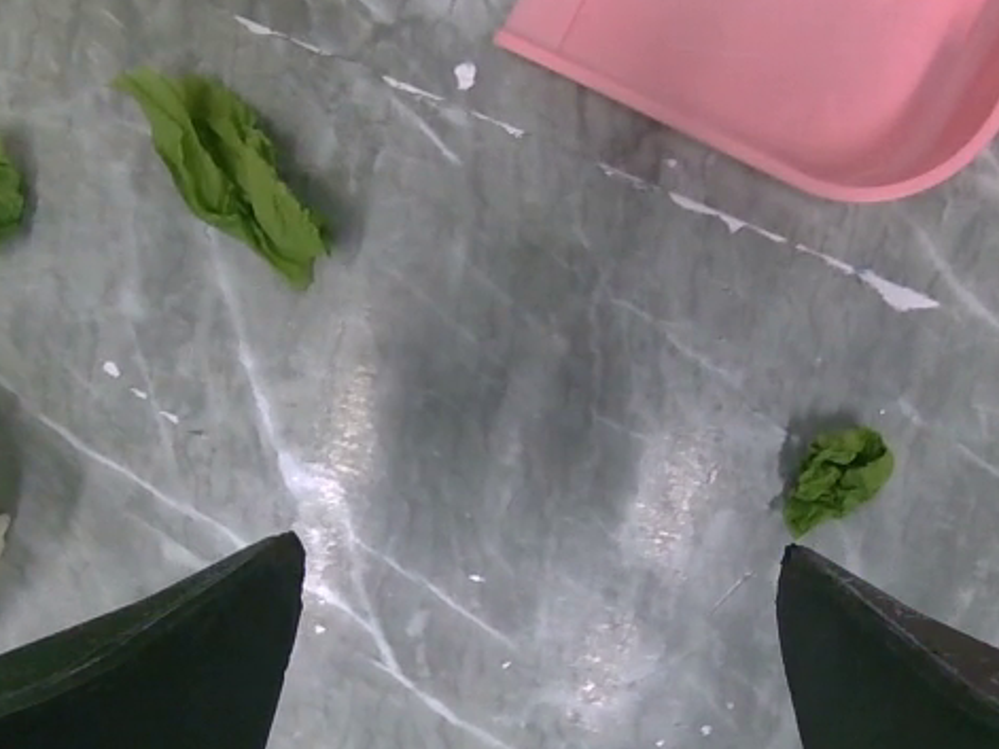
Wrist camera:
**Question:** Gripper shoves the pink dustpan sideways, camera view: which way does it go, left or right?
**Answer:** Right

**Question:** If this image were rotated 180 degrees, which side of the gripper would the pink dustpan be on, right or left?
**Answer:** Left

